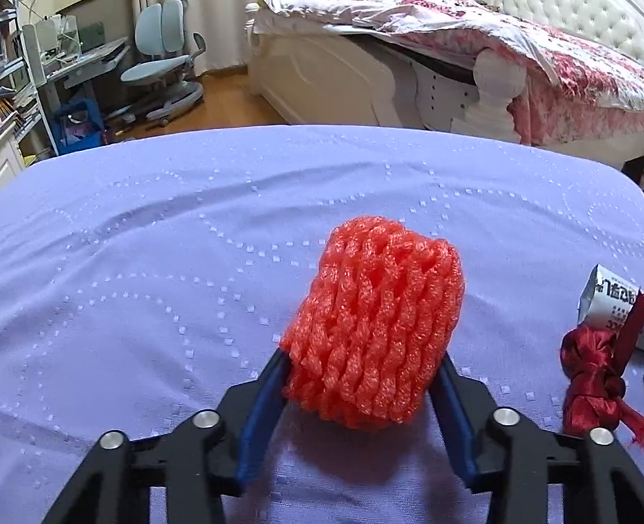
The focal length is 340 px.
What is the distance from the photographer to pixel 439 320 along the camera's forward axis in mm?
90

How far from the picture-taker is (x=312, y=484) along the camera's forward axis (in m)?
0.099

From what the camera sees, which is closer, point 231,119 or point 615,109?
point 615,109

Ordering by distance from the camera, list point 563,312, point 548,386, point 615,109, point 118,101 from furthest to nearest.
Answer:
point 118,101
point 615,109
point 563,312
point 548,386

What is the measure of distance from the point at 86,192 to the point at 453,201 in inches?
11.57

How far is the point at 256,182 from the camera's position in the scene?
0.725 ft

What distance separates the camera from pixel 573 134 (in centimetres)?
65.4

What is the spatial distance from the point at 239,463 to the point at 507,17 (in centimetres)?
217.6

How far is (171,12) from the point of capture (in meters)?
1.513

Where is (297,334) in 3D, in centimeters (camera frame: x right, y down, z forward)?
(-0.7, 2.1, 9.7)

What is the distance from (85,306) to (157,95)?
7.687ft

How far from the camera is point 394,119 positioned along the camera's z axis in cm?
74.5

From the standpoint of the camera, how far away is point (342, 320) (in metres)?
0.092

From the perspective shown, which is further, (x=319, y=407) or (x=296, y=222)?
(x=296, y=222)

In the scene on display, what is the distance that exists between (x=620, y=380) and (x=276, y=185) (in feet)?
0.727

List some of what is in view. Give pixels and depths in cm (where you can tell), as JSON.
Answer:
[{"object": "purple tablecloth", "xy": [134, 242], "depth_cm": 18.8}, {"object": "bed", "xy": [463, 45], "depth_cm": 43.5}, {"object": "orange foam fruit net", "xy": [375, 319]}]

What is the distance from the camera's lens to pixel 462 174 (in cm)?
22.1

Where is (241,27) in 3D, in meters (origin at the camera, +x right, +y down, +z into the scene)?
(-0.663, -1.793, 2.086)
